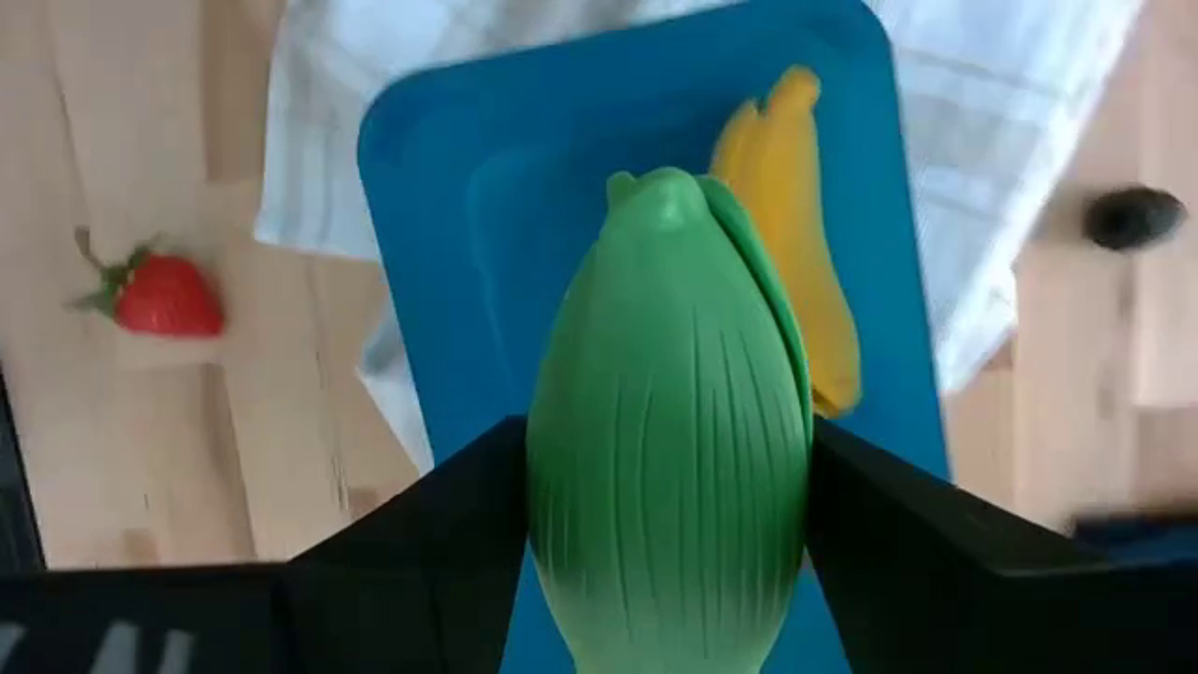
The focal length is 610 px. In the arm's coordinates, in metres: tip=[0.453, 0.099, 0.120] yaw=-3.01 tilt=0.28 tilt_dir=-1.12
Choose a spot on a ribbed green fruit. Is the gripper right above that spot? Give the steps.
Ribbed green fruit: at (669, 422)
Going straight down, the gripper lands at: (669, 442)
Gap right in the picture ~ 0.000 m
Gap up in the picture ~ 0.011 m
Picture right, in the arm's axes = (cos(yaw), sin(yaw)) = (cos(-3.01), sin(-3.01)) = (-0.991, -0.131)
Picture up, in the arm's axes = (-sin(yaw), cos(yaw)) = (0.131, -0.991)
Move = gap right * picture right + gap up * picture up = 0.000 * (-0.991, -0.131) + 0.011 * (0.131, -0.991) = (0.001, -0.011) m
Goal = tip + move = (0.453, 0.099) + (0.001, -0.011) = (0.454, 0.088) m
Length of the move = sqrt(0.001**2 + (-0.011)**2) = 0.011 m
Lined up (within 0.02 m)? 0.011 < 0.02, so yes
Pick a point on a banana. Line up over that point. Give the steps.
Banana: at (796, 225)
Going straight down, the gripper lands at: (669, 442)
Gap right in the picture ~ 0.036 m
Gap up in the picture ~ 0.045 m
Picture right, in the arm's axes = (cos(yaw), sin(yaw)) = (cos(-3.01), sin(-3.01)) = (-0.991, -0.131)
Picture up, in the arm's axes = (-sin(yaw), cos(yaw)) = (0.131, -0.991)
Move = gap right * picture right + gap up * picture up = 0.036 * (-0.991, -0.131) + 0.045 * (0.131, -0.991) = (-0.030, -0.049) m
Goal = tip + move = (0.453, 0.099) + (-0.030, -0.049) = (0.423, 0.050) m
Length of the move = sqrt((-0.030)**2 + (-0.049)**2) = 0.057 m
Lined up already (within 0.02 m)? 0.057 >= 0.02, so no
